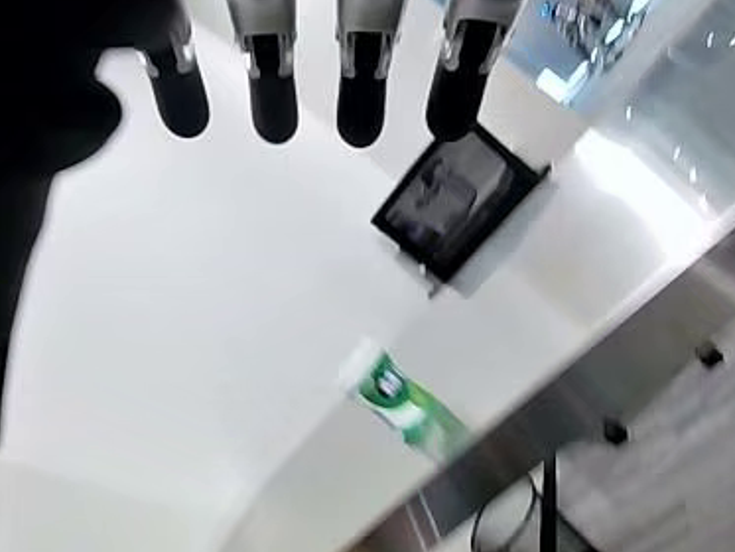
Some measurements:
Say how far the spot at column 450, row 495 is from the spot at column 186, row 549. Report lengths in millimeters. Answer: It comes to 692 mm.
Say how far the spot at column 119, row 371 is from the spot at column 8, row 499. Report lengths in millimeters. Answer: It comes to 230 mm.
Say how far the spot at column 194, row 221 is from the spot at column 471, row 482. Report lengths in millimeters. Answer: It comes to 1002 mm.
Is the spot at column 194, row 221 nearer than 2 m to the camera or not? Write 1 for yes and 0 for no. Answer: 1
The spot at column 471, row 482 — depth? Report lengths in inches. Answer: About 10.4 in.
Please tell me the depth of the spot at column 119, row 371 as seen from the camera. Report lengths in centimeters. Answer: 94.9 cm.
